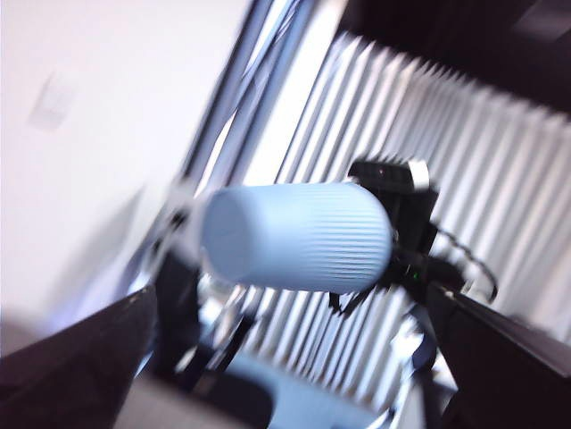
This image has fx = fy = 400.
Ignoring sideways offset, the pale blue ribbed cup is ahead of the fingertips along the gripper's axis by 14.8 cm.
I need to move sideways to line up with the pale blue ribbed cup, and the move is 1.7 cm right.
